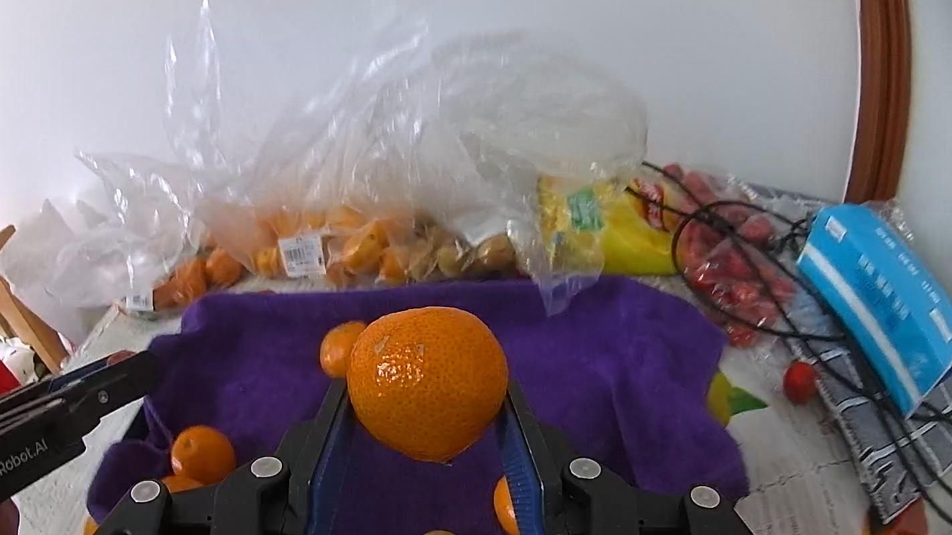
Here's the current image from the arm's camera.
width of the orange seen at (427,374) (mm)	39
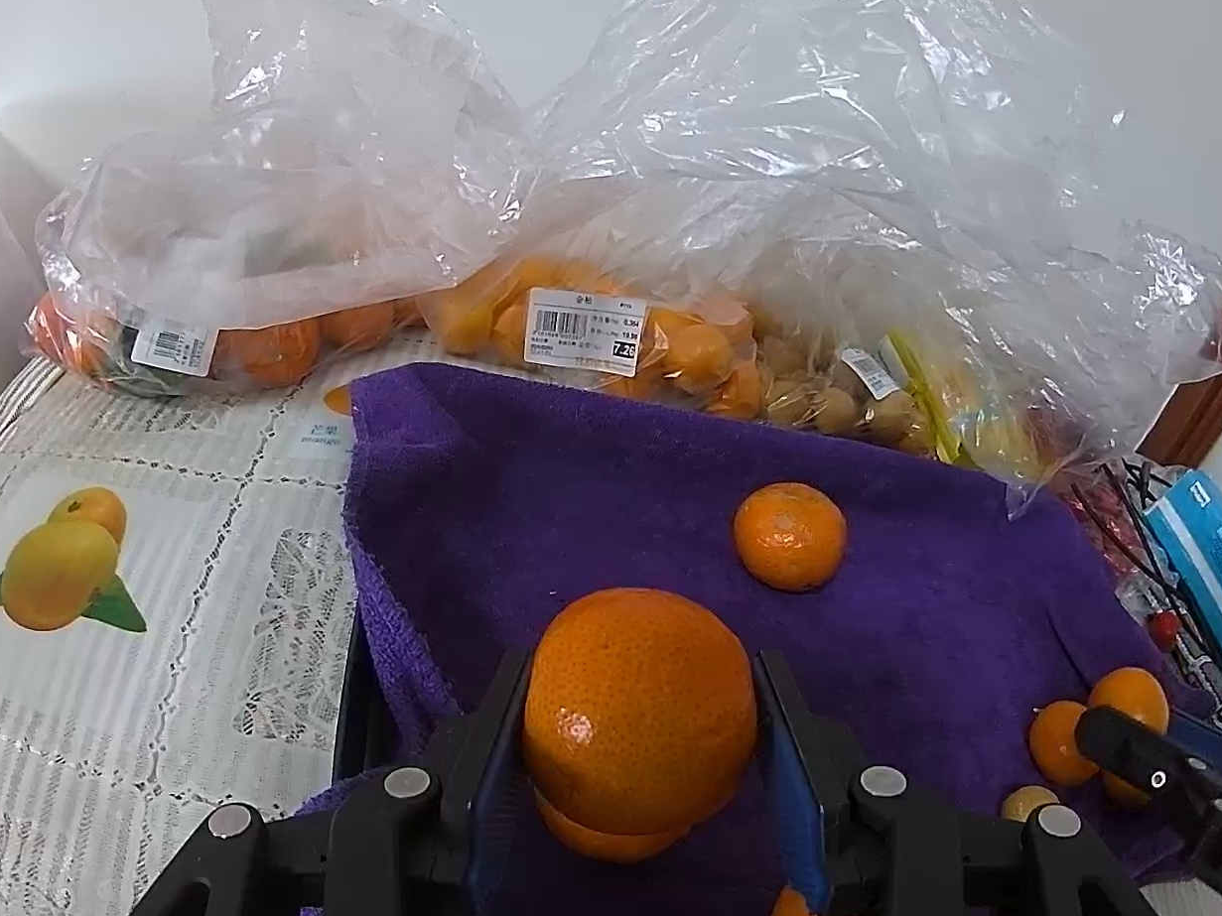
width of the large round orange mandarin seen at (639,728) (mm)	38
